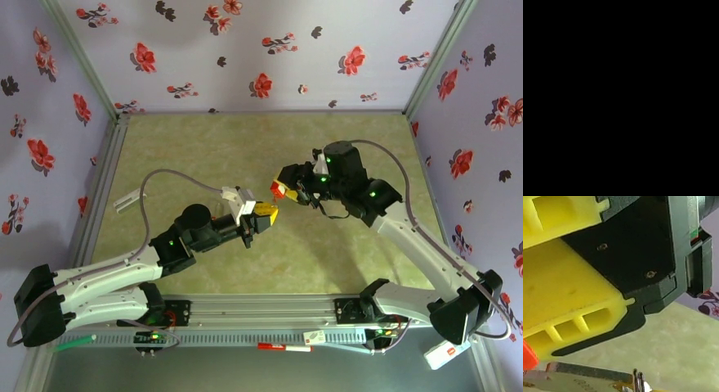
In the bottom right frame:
Question: From the camera, how far is pixel x=585, y=361?
[A] 52.8 centimeters
[B] 35.7 centimeters
Answer: [A] 52.8 centimeters

Question: Camera-to-pixel x=550, y=201 range?
[A] 19.6 centimeters
[B] 5.8 centimeters
[C] 36.0 centimeters
[D] 10.7 centimeters
Answer: [D] 10.7 centimeters

Question: please estimate depth for pixel x=689, y=355
[A] 189.6 centimeters
[B] 58.3 centimeters
[C] 32.3 centimeters
[D] 105.1 centimeters
Answer: [B] 58.3 centimeters

Question: If I'm looking through this camera, how far away is the key at x=573, y=380?
[A] 42.7 centimeters
[B] 9.8 centimeters
[C] 20.4 centimeters
Answer: [B] 9.8 centimeters

Question: what is distance of pixel x=525, y=241 to the camera
[A] 10.8 centimeters
[B] 42.8 centimeters
[C] 27.1 centimeters
[D] 17.1 centimeters
Answer: [A] 10.8 centimeters

Question: Is pixel x=566, y=332 out past 30 centimeters from the camera?
[A] Yes
[B] No
Answer: [B] No

